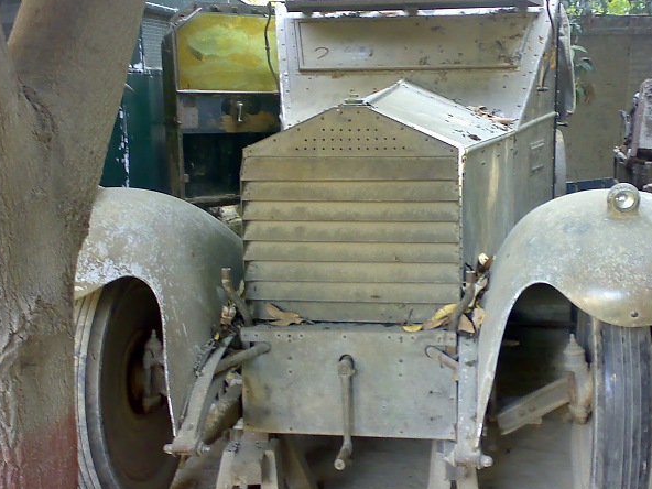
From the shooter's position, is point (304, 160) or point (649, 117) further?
point (649, 117)

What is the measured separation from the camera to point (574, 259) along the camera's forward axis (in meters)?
2.74

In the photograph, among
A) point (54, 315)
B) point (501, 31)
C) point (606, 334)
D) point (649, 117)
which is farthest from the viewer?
point (649, 117)

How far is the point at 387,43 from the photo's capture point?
13.9 feet

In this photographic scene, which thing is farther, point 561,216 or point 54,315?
point 561,216

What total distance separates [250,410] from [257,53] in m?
3.34

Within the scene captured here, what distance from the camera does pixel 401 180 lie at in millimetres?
3040

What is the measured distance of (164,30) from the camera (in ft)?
23.2

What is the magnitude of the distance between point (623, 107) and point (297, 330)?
8186 millimetres

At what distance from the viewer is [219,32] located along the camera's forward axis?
570 centimetres

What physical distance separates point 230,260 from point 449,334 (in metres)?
1.02

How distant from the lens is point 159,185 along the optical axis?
664 centimetres

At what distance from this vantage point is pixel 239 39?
230 inches

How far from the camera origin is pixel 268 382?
10.5ft

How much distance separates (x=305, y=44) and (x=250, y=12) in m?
1.60

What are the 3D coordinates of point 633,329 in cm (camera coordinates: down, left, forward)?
(28, -102, 281)

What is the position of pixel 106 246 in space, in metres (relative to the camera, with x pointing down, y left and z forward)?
(0.01, 0.81, 3.20)

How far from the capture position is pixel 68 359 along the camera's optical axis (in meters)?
2.05

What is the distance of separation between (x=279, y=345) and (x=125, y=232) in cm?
72

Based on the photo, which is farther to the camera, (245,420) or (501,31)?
(501,31)

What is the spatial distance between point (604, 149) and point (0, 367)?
31.0 ft

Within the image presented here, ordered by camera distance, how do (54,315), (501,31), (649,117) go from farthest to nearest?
(649,117) → (501,31) → (54,315)

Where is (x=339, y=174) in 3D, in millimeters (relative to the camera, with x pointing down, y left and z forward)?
(-252, -50, 3076)
